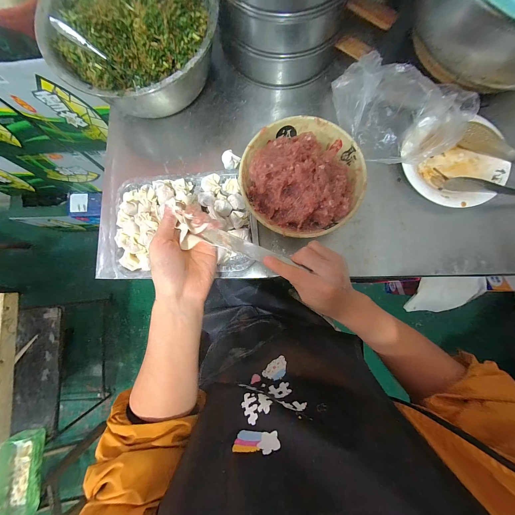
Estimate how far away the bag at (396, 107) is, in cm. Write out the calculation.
Opposite edges: (333, 105), (479, 105)
Real size ~ 24.0 cm
Size in pixels = 479 - 333 = 146 px
Focal length ~ 220 px
Depth = focal length * real size / size in pixels = 220 * 24.0 / 146 = 36.2 cm
